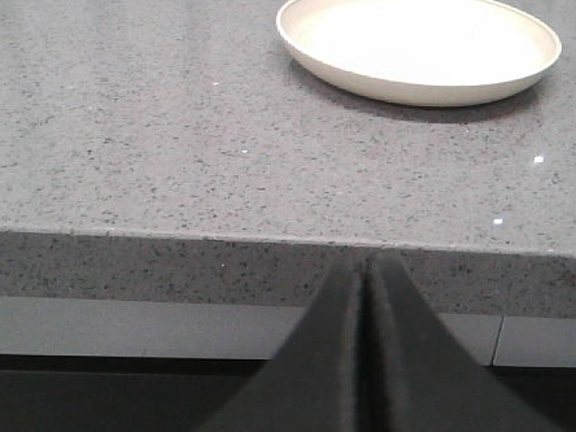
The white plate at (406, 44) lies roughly 37.6 centimeters from the fingertips.
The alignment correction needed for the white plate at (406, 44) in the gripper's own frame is 4.1 centimeters right and 4.0 centimeters down.
